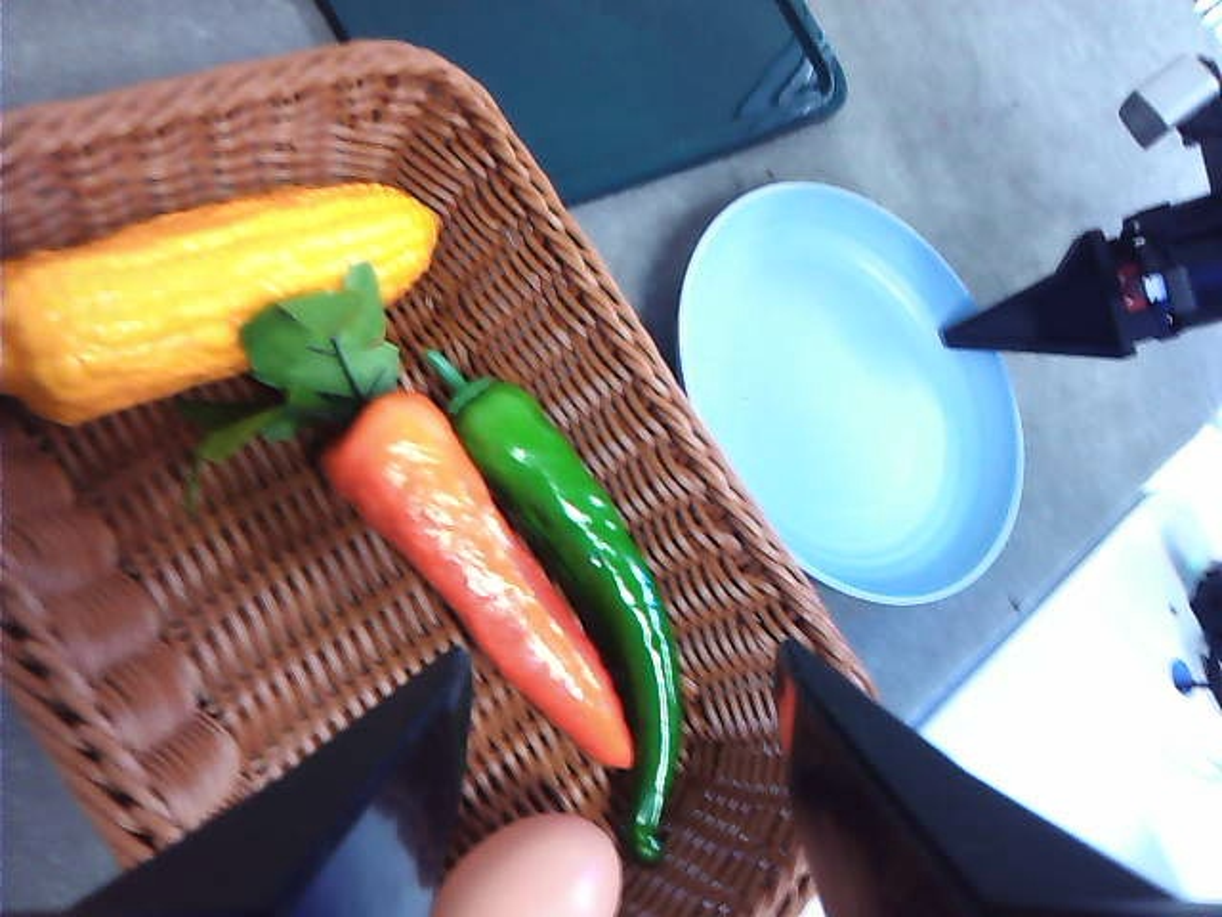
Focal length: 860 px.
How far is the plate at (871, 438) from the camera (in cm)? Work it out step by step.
Real size ≈ 20.5 cm
Opposite edges: (735, 203), (978, 573)
Size in the image = sqrt((978 - 735)^2 + (573 - 203)^2) = 443 px
Depth = focal length * real size / size in the image = 860 * 20.5 / 443 = 39.8 cm
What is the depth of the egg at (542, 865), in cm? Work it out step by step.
Real size ≈ 4.8 cm
Opposite edges: (457, 865), (619, 865)
Size in the image = 619 - 457 = 162 px
Depth = focal length * real size / size in the image = 860 * 4.8 / 162 = 25.5 cm
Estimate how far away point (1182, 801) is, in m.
0.449
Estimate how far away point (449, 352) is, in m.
0.314
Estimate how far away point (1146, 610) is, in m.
0.483
